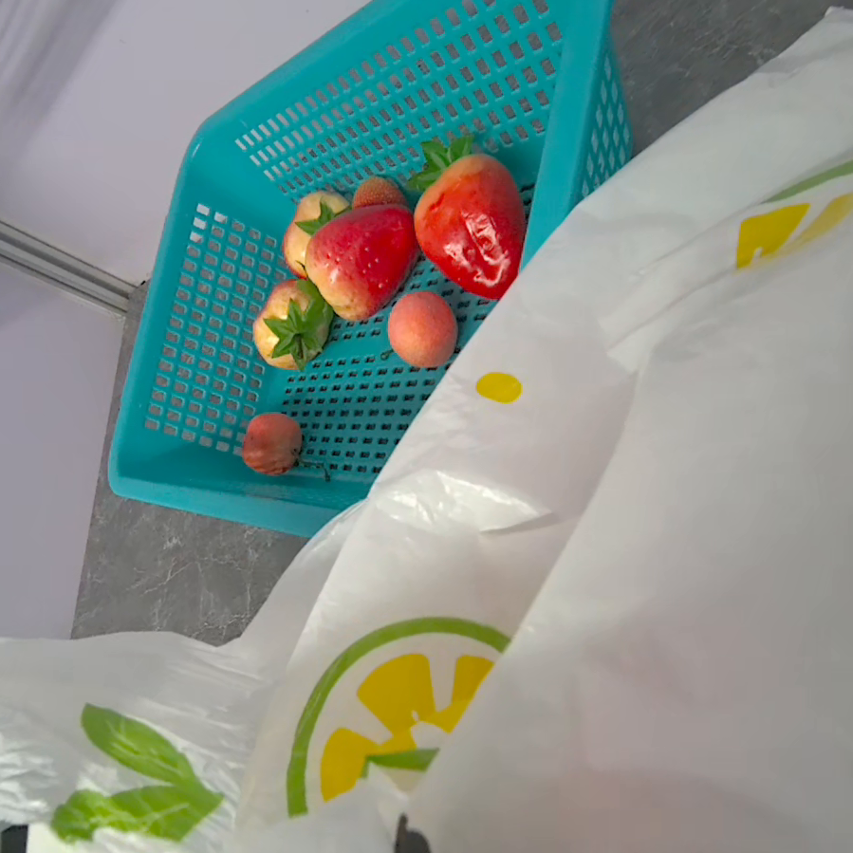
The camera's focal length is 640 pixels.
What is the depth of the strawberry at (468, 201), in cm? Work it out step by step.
Real size ≈ 8.5 cm
Opposite edges: (460, 138), (480, 296)
Size in the image = sqrt((480 - 460)^2 + (296 - 138)^2) = 159 px
Depth = focal length * real size / size in the image = 640 * 8.5 / 159 = 34.2 cm
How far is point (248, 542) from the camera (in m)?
0.510
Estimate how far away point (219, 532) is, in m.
0.545
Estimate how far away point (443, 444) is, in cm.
17.5
